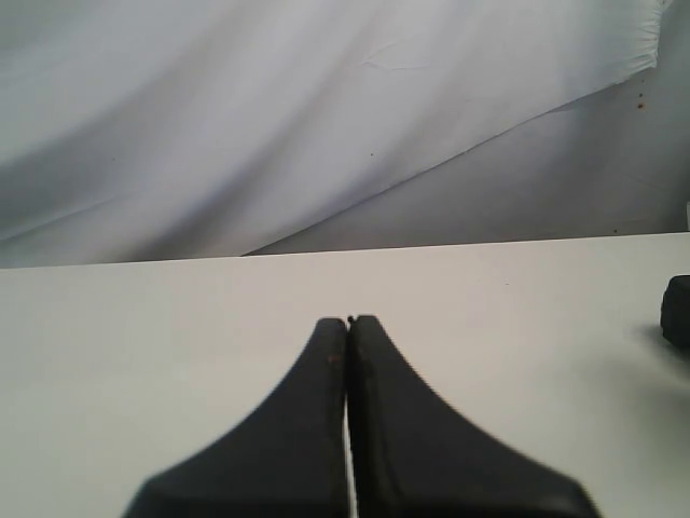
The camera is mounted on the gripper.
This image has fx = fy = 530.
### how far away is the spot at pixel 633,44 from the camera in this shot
Approx. 89.9 cm.

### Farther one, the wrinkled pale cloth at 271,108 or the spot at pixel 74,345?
The wrinkled pale cloth at 271,108.

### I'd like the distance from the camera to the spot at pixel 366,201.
Approx. 96.5 cm.

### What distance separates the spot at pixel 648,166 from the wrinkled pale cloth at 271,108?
Approx. 70.5 cm.

